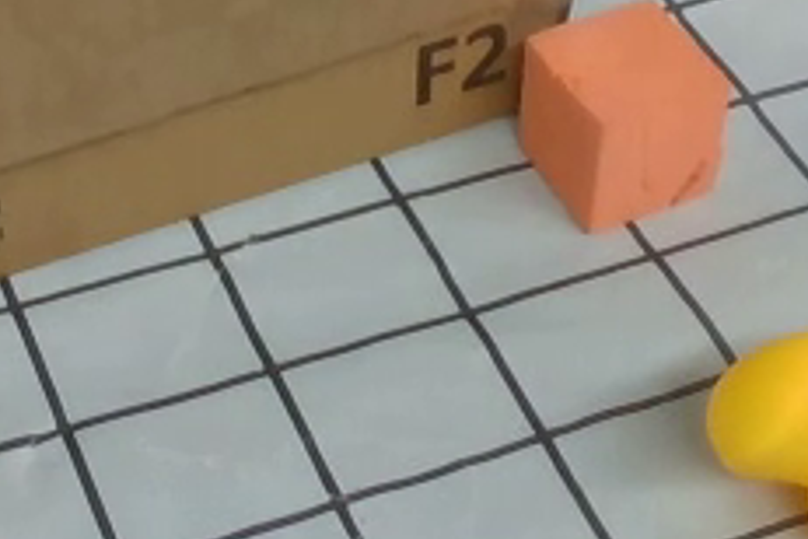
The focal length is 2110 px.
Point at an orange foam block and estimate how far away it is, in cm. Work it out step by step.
Position in the image: (627, 99)
Endpoints: (525, 149), (726, 77)
Size in pixels = sqrt((726 - 525)^2 + (149 - 77)^2) = 214 px
Actual size ≈ 5.2 cm
Distance from the camera = focal length * actual size / size in pixels = 2110 * 5.2 / 214 = 51.3 cm
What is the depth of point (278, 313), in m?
0.492
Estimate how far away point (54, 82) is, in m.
0.457
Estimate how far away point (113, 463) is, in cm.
46.1
